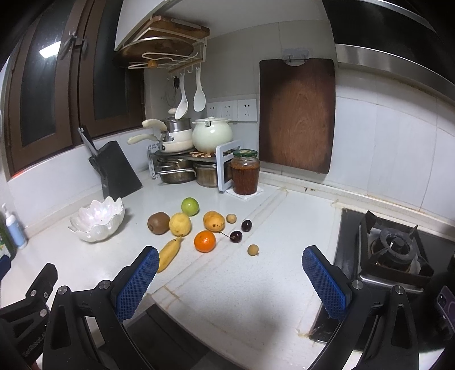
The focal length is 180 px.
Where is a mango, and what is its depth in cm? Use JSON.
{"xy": [214, 221], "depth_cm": 41.2}
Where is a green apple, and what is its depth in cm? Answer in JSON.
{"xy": [190, 206], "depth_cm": 48.2}
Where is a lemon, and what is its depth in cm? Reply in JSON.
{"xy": [179, 224], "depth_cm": 39.8}
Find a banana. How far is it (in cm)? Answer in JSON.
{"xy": [169, 254], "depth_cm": 33.6}
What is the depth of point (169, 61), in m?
0.52
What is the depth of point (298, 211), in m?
0.50
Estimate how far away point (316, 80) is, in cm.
41.5
